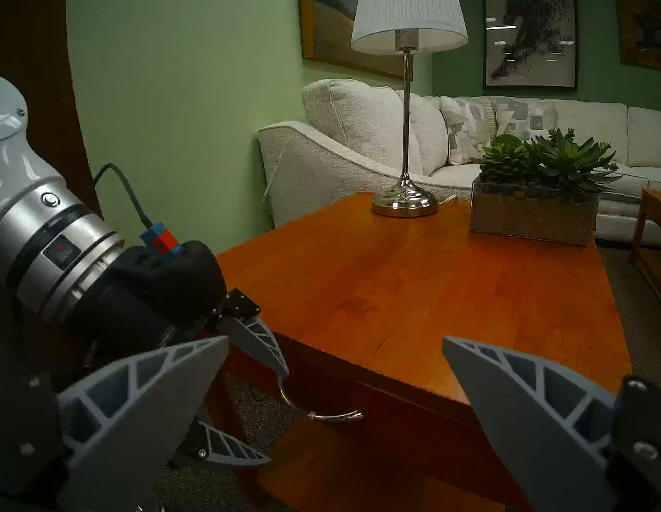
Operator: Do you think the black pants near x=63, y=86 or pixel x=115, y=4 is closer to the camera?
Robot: I can't spot any black pants.
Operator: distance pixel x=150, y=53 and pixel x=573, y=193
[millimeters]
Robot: Roughly 960 millimeters.
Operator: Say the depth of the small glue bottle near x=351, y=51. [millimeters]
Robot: No small glue bottle in view, so I can't say.
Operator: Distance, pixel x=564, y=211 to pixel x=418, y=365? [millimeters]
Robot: My estimate is 390 millimeters.
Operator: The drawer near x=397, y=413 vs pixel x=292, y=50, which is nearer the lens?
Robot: The nearer one is the drawer near x=397, y=413.
